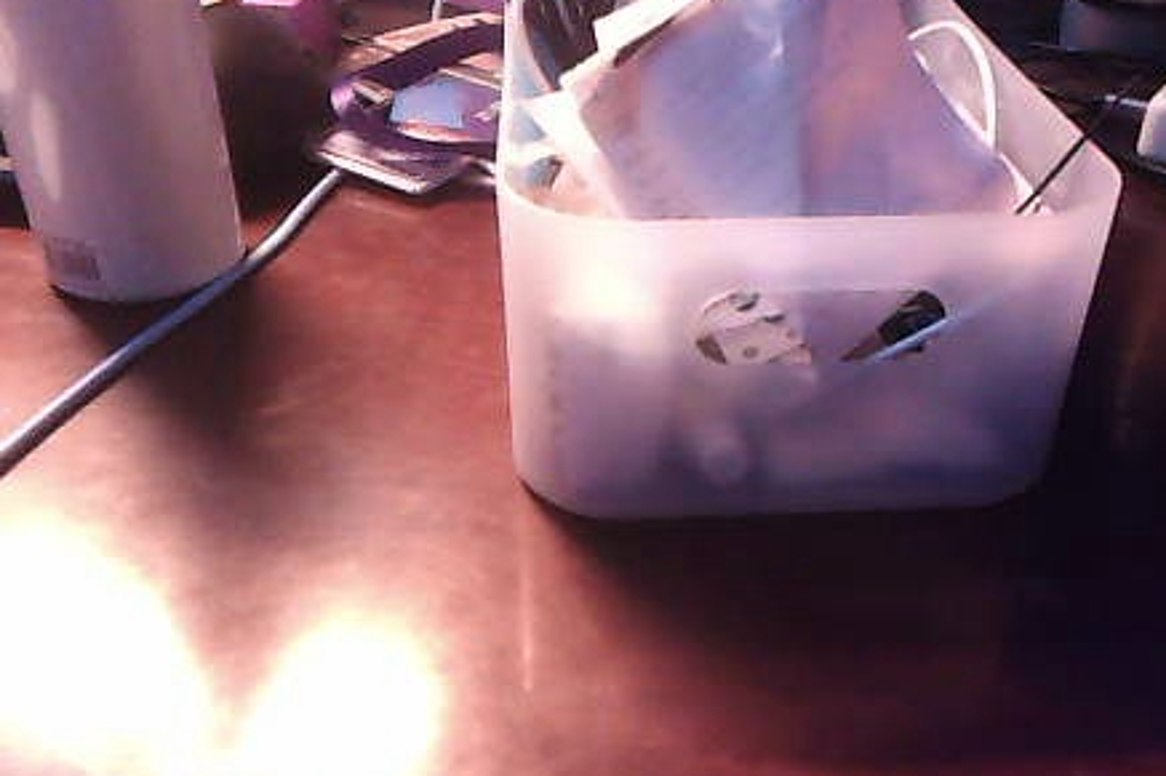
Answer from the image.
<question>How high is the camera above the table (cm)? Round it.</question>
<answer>about 20 cm</answer>
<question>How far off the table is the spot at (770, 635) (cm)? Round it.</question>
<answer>about 0 cm</answer>
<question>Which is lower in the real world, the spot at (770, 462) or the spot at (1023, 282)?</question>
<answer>the spot at (770, 462)</answer>
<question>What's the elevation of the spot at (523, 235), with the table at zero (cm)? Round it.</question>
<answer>about 8 cm</answer>
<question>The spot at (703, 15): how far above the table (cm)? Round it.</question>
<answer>about 12 cm</answer>
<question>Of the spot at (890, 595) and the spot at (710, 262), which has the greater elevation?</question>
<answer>the spot at (710, 262)</answer>
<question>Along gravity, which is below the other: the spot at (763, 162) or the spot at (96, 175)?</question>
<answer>the spot at (96, 175)</answer>
